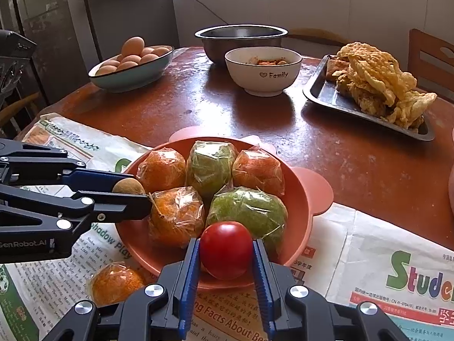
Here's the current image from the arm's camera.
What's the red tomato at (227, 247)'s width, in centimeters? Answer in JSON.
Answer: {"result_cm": 2.7}
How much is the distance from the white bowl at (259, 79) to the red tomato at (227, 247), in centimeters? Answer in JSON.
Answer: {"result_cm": 25.1}
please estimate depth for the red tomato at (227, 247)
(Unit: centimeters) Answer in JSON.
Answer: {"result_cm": 11.0}
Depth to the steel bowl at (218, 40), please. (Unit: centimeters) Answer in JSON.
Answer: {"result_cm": 35.7}
